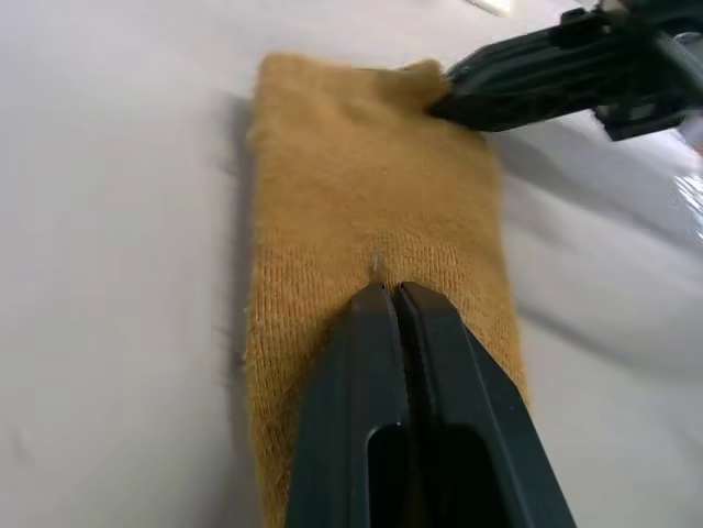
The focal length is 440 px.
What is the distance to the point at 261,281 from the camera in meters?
0.10

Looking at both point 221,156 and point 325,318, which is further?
point 221,156

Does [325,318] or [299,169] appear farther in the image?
[299,169]

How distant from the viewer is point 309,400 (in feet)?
0.21

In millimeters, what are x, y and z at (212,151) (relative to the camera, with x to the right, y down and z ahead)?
(-42, -34, 129)

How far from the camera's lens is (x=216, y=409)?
8.3 centimetres

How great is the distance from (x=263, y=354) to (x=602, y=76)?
155 mm

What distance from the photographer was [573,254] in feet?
0.55

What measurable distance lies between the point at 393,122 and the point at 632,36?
0.285 feet

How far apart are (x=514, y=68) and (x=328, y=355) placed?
0.14m

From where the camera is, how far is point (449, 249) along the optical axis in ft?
0.39

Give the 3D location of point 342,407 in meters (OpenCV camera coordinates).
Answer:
(-0.001, 0.020, 0.060)

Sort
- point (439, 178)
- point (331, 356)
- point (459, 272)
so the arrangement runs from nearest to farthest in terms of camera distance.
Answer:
point (331, 356), point (459, 272), point (439, 178)

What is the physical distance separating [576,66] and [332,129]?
9.4 cm

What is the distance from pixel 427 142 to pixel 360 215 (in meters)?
0.05

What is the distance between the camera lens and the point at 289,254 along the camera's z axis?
99 mm

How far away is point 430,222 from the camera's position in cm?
12.3

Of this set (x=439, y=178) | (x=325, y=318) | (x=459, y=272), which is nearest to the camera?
(x=325, y=318)

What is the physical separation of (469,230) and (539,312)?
0.04 meters

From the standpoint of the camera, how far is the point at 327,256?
102 mm

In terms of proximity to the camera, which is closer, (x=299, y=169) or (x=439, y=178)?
(x=299, y=169)

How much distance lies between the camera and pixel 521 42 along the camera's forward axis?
160mm

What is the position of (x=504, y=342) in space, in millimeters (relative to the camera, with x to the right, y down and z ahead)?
(38, 19, 108)
